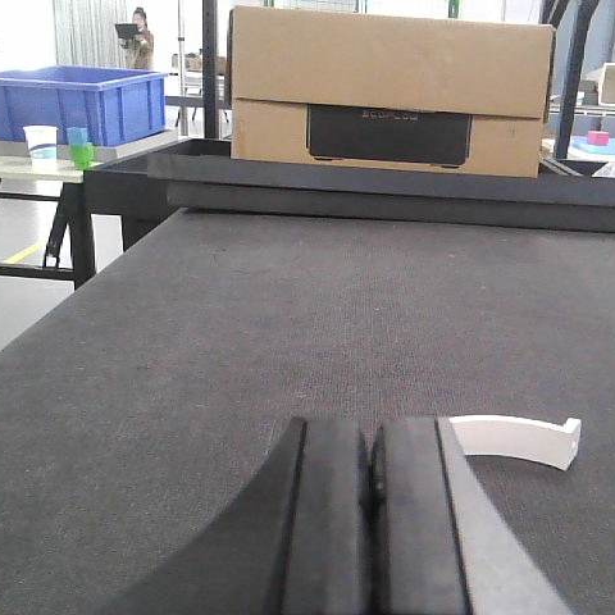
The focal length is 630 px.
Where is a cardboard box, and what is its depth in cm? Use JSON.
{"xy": [337, 89], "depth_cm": 88.8}
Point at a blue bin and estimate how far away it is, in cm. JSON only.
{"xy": [118, 103], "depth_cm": 144.2}
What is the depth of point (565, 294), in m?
0.68
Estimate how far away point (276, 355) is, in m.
0.51
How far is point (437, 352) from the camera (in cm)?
52.6
